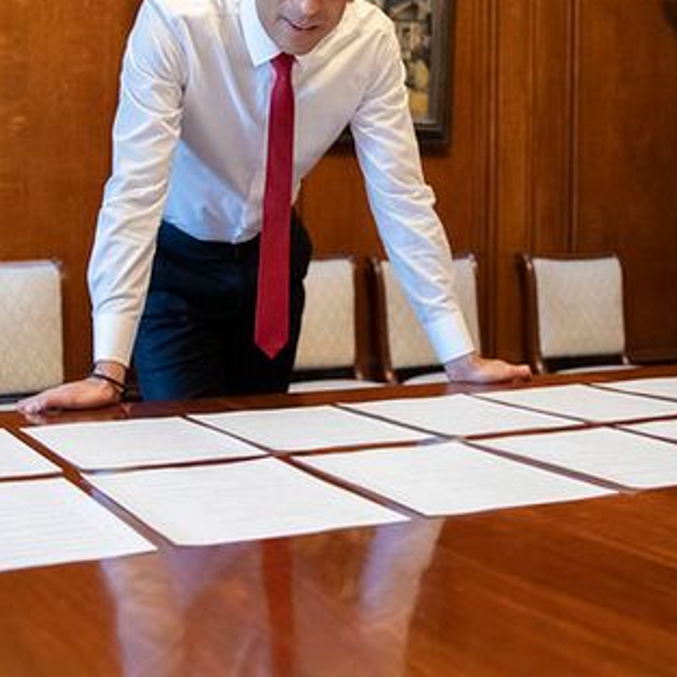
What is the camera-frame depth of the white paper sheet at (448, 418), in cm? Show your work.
Edge pixels: (346, 405), (577, 422)
True size across the line of sight ≈ 32.5 cm
Size in the image = √((577 − 346)² + (422 − 405)²) = 232 px
Focal length ≈ 1210 px
Distance = focal length × true size / size in the image = 1210 × 32.5 / 232 = 169.5 cm
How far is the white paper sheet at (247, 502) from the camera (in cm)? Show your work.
Edge pixels: (87, 476), (407, 520)
True size across the line of sight ≈ 30.4 cm
Size in the image = √((407 − 87)² + (520 − 476)²) = 323 px
Distance = focal length × true size / size in the image = 1210 × 30.4 / 323 = 113.9 cm
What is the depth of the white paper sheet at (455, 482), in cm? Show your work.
Edge pixels: (297, 459), (614, 492)
True size across the line of sight ≈ 33.2 cm
Size in the image = √((614 − 297)² + (492 − 459)²) = 319 px
Distance = focal length × true size / size in the image = 1210 × 33.2 / 319 = 125.9 cm
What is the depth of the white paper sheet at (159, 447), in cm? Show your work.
Edge pixels: (25, 429), (264, 454)
True size across the line of sight ≈ 28.7 cm
Size in the image = √((264 − 25)² + (454 − 429)²) = 240 px
Distance = focal length × true size / size in the image = 1210 × 28.7 / 240 = 144.7 cm
